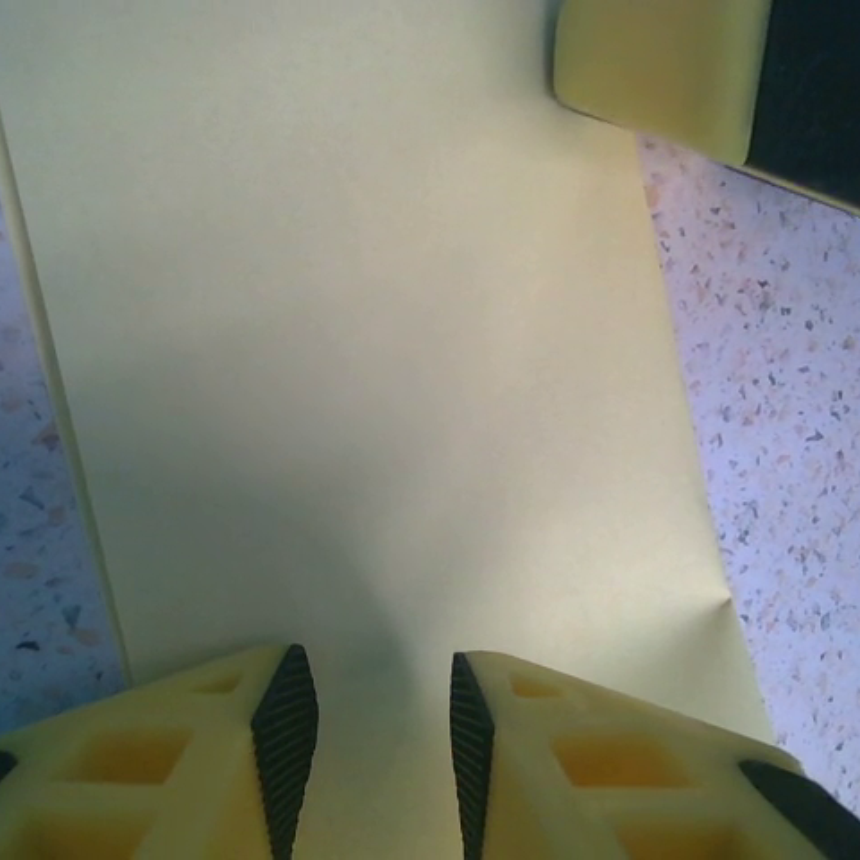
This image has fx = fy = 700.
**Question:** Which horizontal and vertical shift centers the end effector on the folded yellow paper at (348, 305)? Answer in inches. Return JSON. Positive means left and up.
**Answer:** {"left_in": 0.2, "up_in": 1.7}

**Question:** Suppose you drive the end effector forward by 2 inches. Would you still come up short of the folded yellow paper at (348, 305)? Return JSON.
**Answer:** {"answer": false}

